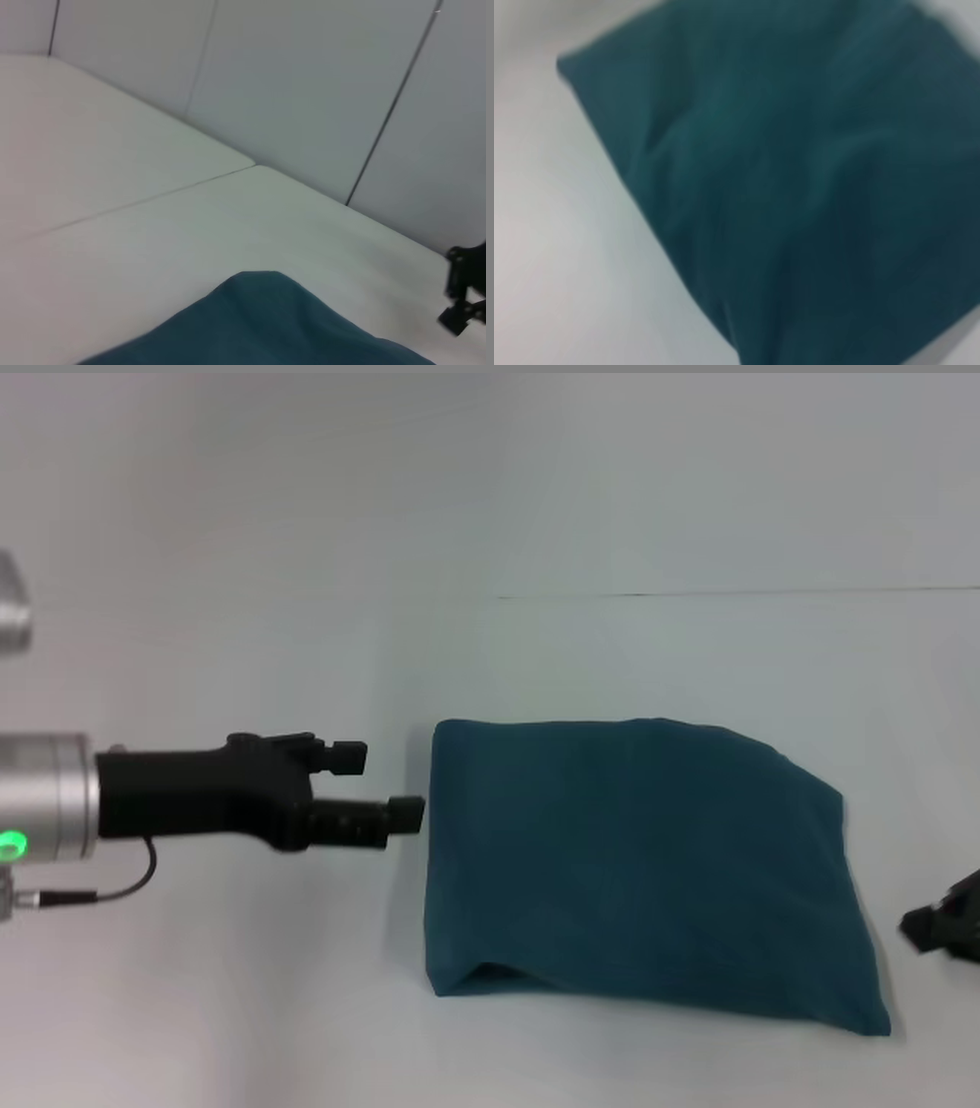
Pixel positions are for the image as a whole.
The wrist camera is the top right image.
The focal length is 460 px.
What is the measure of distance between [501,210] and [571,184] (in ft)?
0.165

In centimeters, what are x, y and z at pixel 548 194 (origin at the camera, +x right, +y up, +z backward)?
(-13.3, -0.7, -32.0)

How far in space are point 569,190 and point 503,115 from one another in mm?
102

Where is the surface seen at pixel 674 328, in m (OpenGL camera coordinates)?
(-0.038, -0.082, -0.262)

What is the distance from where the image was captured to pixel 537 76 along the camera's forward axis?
37.5cm

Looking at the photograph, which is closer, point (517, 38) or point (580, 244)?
point (580, 244)

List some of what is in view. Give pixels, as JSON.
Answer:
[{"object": "folded cloth", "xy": [798, 174]}]

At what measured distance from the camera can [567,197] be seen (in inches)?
12.42

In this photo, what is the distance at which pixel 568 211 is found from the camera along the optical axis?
310 mm

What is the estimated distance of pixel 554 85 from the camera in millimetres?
368

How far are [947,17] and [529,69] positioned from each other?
1.071 ft

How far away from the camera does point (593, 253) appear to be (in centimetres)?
29.1

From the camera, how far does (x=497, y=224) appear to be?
12.31 inches

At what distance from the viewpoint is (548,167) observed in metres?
0.332

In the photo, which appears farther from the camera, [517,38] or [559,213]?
[517,38]

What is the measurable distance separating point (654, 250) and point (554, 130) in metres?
0.133

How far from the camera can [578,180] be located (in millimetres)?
321
